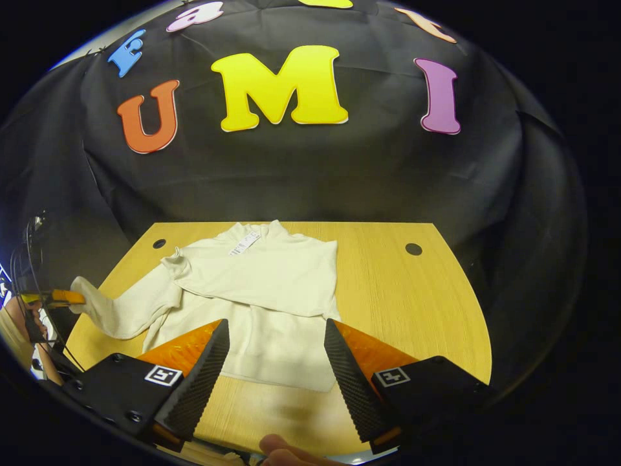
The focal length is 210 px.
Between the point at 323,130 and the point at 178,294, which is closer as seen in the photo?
the point at 178,294

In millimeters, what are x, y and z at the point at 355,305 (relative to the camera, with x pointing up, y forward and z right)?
(-174, 414, 101)

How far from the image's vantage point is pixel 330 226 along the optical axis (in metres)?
0.686

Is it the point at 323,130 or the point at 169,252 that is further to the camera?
the point at 169,252

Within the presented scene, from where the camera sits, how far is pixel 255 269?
491 mm

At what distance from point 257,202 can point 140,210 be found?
0.549 meters

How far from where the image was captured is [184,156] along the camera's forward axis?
535 millimetres

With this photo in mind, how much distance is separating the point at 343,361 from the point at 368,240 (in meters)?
0.546

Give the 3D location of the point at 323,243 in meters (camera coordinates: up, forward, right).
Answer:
(-0.032, 0.581, 0.038)

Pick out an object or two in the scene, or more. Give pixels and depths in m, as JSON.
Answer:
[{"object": "garment", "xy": [264, 284], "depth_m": 0.443}, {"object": "worktop", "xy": [413, 298], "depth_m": 0.423}]

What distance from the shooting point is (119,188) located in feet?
1.893

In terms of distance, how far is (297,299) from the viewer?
40.8 centimetres

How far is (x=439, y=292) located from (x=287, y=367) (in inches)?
15.74

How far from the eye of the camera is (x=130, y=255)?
54.3 cm

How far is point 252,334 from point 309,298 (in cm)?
14.7

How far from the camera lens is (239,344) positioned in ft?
1.015

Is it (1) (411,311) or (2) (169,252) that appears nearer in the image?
(1) (411,311)

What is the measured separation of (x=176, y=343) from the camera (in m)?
0.087
